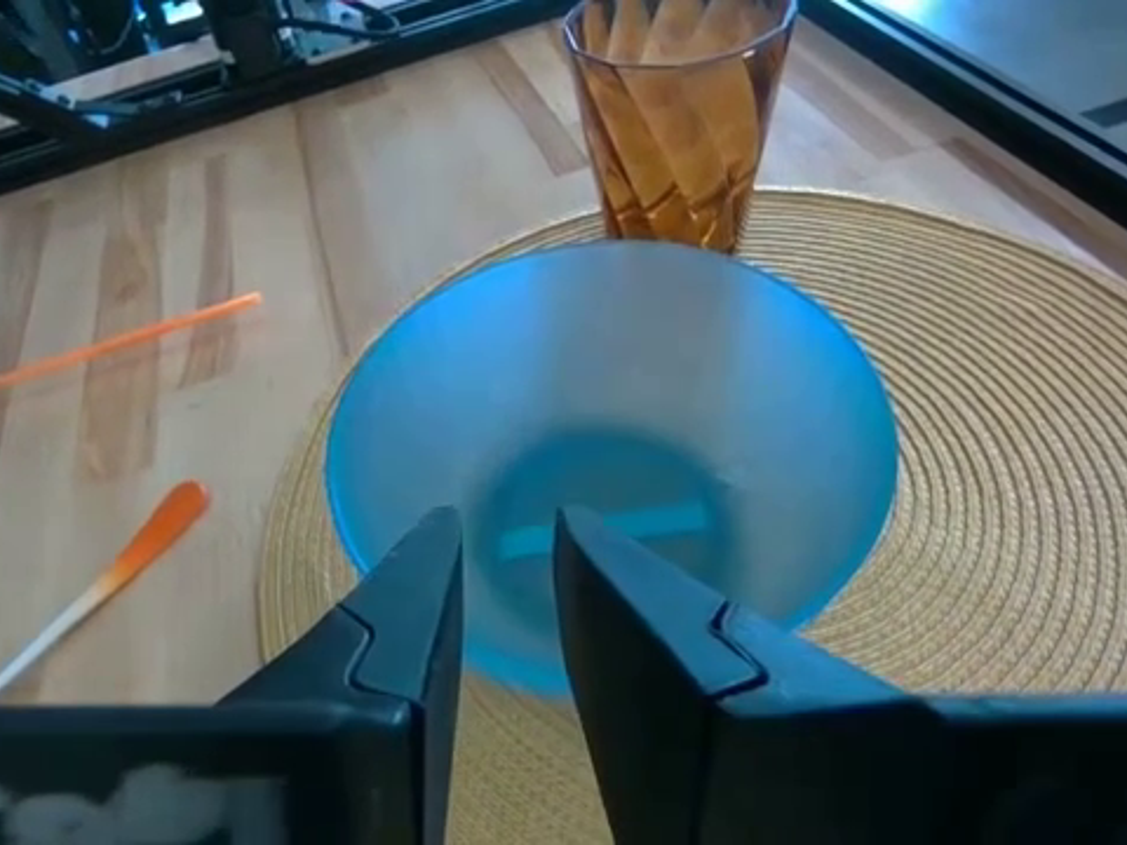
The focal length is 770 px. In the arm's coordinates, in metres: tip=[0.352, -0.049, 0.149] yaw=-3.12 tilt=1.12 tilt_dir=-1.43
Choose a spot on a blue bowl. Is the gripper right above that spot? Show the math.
Blue bowl: pixel (606, 470)
Going straight down, the gripper lands at: (619, 841)
Error right in the picture ≈ 0.014 m
Error up in the picture ≈ 0.134 m
Picture right, in the arm's axes = (cos(yaw), sin(yaw)) = (cos(-3.12), sin(-3.12)) = (-1.000, -0.022)
Picture up, in the arm's axes = (-sin(yaw), cos(yaw)) = (0.022, -1.000)
Move = error right × picture right + error up × picture up = 0.014 × (-1.000, -0.022) + 0.134 × (0.022, -1.000) = (-0.011, -0.134) m
New position = tip + move = (0.352, -0.049) + (-0.011, -0.134) = (0.341, -0.183) m
Distance to move = √((-0.011)² + (-0.134)²) = 0.134 m
Lined up (within 0.02 m)? 0.134 ≥ 0.02, so no
